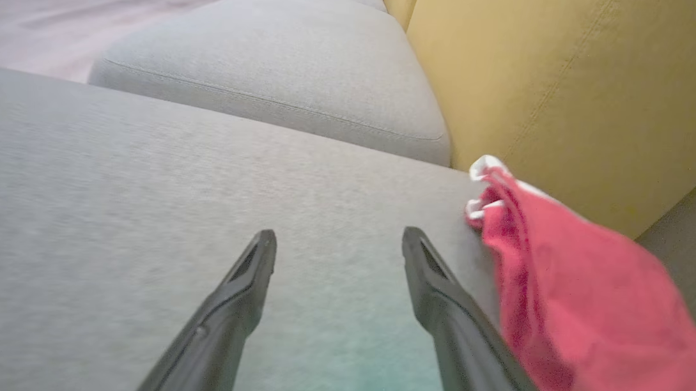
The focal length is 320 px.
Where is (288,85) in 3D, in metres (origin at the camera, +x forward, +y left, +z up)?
(0.456, 0.085, 0.157)

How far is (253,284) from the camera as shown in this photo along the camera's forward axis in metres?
0.08

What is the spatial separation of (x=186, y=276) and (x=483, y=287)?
0.16m

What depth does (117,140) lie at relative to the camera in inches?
8.09

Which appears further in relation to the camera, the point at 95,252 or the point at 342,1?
the point at 342,1

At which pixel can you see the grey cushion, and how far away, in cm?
(117, 213), 15.5 cm

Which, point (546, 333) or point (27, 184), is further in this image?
point (27, 184)

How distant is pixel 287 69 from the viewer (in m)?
0.48

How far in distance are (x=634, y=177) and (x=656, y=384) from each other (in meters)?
0.41

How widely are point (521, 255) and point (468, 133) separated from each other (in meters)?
0.40

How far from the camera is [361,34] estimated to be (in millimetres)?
754

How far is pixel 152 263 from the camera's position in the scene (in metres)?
0.14

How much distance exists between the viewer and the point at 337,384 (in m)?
0.12

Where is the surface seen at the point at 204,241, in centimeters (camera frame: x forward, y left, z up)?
(15.8, 7.4, -2.3)

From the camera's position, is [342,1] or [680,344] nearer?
[680,344]

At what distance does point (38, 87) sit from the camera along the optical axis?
23.9cm

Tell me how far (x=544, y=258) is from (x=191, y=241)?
6.72 inches

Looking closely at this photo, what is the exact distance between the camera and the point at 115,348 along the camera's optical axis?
0.357 feet
